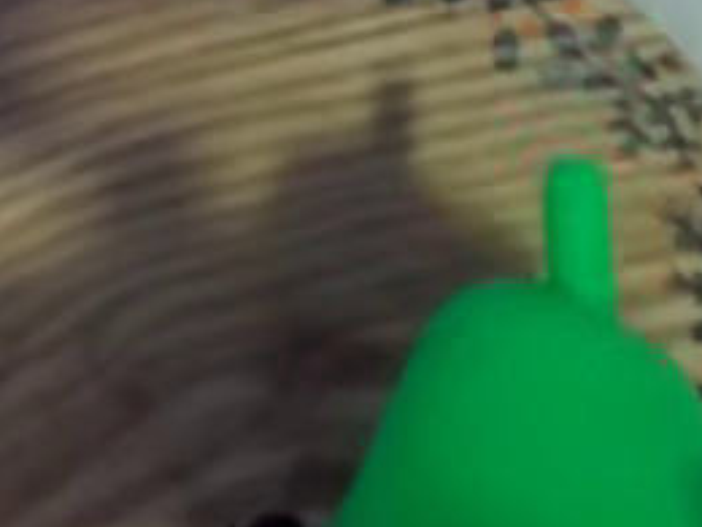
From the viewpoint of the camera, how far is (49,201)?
20.6 centimetres

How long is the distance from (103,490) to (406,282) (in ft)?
0.258

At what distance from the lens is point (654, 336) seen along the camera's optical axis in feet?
0.730

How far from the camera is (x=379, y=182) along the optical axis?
213mm

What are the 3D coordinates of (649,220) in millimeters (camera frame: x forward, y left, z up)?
(217, -63, 10)

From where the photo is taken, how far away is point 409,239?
8.50 inches

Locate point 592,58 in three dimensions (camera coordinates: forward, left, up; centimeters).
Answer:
(21.0, -4.9, 4.3)

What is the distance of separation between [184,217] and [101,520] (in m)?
0.068

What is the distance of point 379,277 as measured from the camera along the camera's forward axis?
0.217m

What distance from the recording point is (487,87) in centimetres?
21.0

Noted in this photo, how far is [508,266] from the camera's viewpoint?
0.219 meters

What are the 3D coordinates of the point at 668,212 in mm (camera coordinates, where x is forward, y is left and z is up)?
(217, -67, 11)

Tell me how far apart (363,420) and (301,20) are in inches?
3.31

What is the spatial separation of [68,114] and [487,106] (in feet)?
0.277

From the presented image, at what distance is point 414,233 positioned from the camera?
216 millimetres

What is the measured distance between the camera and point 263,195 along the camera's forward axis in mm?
211

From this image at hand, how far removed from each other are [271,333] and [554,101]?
0.075 meters

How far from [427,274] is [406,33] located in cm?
5.0
